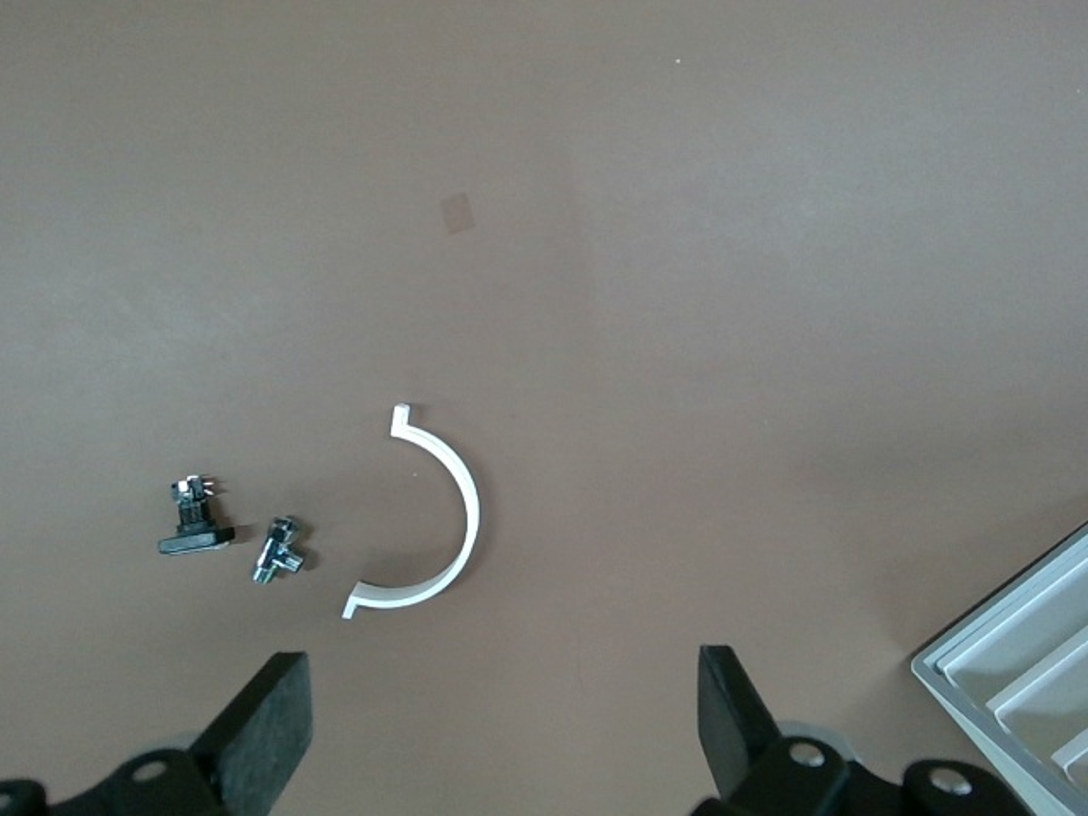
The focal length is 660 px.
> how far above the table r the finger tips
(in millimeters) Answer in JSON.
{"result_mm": 405}
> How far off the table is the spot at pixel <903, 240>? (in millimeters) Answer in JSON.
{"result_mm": 0}
